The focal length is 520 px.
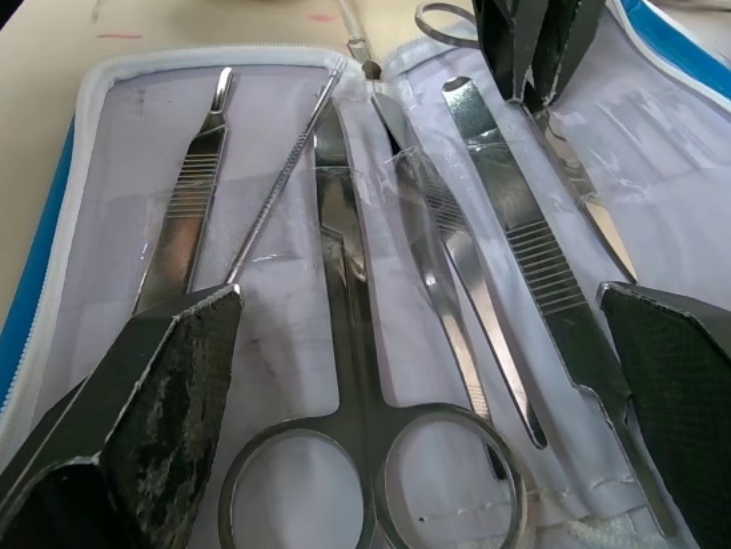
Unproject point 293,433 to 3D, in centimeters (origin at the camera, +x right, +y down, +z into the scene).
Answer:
(-1.2, 2.6, 8.4)

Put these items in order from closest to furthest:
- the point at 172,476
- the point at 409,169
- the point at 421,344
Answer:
the point at 172,476, the point at 421,344, the point at 409,169

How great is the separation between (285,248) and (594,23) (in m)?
0.087

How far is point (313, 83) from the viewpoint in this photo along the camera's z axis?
0.142 metres

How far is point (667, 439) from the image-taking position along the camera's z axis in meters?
0.077

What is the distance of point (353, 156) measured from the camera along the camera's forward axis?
0.123 meters

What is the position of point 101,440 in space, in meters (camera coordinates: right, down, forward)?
(-0.027, 0.017, 0.054)

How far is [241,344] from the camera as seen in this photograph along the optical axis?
3.73 inches

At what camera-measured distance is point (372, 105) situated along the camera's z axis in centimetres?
13.7

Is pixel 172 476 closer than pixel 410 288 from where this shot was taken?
Yes

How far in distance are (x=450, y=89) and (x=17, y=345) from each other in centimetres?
11.7

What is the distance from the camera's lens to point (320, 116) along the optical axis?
0.132 m

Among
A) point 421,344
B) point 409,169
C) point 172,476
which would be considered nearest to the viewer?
point 172,476

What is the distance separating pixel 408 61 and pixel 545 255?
82 millimetres

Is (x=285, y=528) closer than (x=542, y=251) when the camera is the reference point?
Yes

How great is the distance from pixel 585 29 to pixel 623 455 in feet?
0.301

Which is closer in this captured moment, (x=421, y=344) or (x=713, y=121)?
(x=421, y=344)

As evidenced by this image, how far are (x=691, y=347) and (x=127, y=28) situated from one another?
0.195 metres

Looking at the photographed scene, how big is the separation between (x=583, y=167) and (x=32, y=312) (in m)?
0.119

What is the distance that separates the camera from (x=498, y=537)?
75 mm

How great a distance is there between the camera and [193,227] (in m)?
0.110

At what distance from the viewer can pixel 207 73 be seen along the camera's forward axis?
143 mm

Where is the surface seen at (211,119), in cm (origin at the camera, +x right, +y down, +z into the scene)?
(-3.9, -3.9, 13.0)
